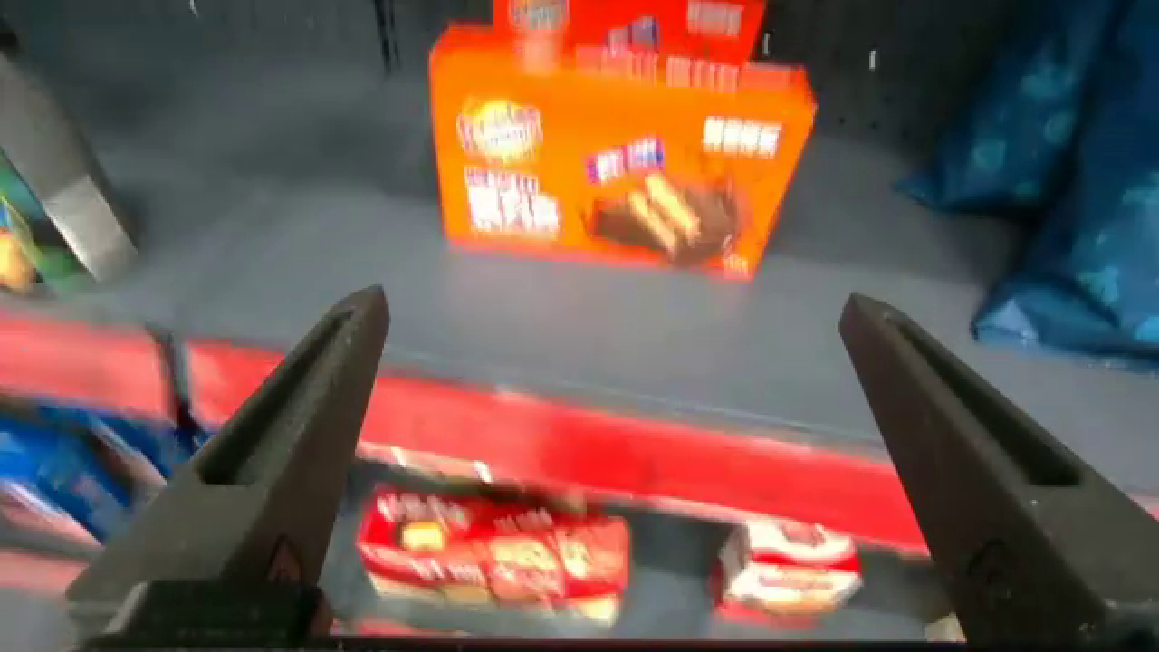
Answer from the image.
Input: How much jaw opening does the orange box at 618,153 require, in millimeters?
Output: About 106 millimeters across.
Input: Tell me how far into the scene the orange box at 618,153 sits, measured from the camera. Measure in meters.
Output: Estimated at 0.284 meters.
